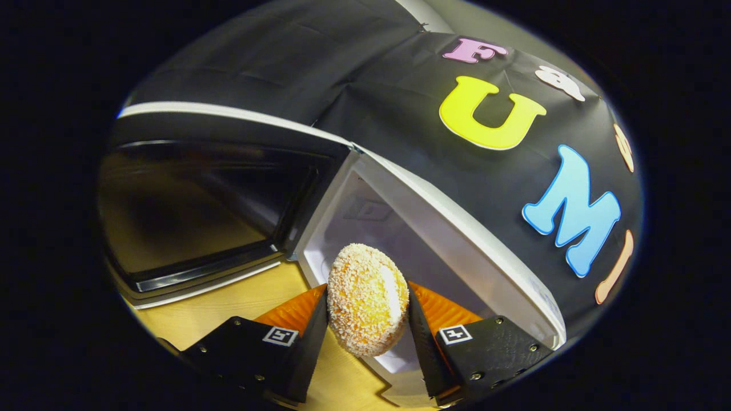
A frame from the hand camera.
Estimate depth: the round crumb-coated bun at pixel [368, 297]. Round it. -> I'd estimate 11 cm.
How much greater is the camera distance to the spot at [455, 126] than to the spot at [320, 311]? Round it. -> 41 cm behind.
Which of the spot at [387, 268] and the spot at [352, 320] is at the front, depth-wise? -> The spot at [352, 320] is nearer.
Please tell me the depth of the spot at [462, 133] as seen from the camera. Round it. -> Around 49 cm.
Judge whether the spot at [474, 243] lies more than 8 cm away from the camera. Answer yes or no. -> Yes.
Kindly provide the distance between the round crumb-coated bun at pixel [368, 297] and the spot at [455, 126]. Round it. -> ~62 cm
